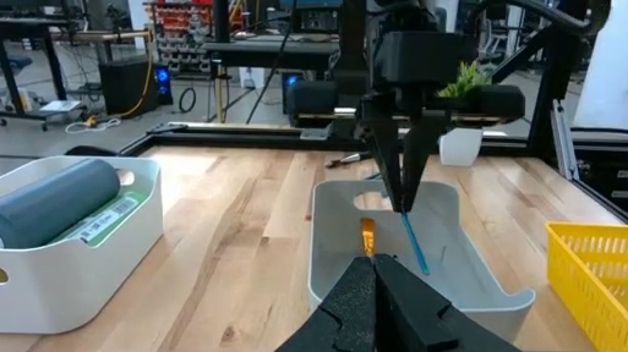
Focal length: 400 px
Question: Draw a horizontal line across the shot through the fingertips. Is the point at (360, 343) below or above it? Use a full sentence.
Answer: In the shot, the point at (360, 343) is below the fingertips.

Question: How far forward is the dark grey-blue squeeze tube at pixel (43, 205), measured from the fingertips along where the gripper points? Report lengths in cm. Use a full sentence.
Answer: Along where the gripper points, the separation between its tips and the dark grey-blue squeeze tube at pixel (43, 205) is 21.9 cm.

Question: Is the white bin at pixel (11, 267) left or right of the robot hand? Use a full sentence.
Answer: The side of the gripper that the white bin at pixel (11, 267) is on is the left.

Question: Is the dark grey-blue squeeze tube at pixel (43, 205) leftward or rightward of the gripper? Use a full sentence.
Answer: To grasp the dark grey-blue squeeze tube at pixel (43, 205), the jaws have to slide left.

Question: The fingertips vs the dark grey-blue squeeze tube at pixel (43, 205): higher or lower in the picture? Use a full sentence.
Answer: In the picture, the fingertips appear lower than the dark grey-blue squeeze tube at pixel (43, 205).

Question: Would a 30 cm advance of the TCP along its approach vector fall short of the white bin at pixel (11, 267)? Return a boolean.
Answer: false

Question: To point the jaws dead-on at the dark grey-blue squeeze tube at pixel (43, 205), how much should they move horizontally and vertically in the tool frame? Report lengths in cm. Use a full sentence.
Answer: To center the dark grey-blue squeeze tube at pixel (43, 205) on the tool axis, the gripper moves 25.9 cm left and 6.2 cm down.

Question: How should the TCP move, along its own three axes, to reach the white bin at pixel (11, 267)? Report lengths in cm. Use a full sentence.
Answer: In the end effector's own frame, reaching the white bin at pixel (11, 267) takes a move of 23.7 cm left, 8.2 cm down and 14.7 cm forward.

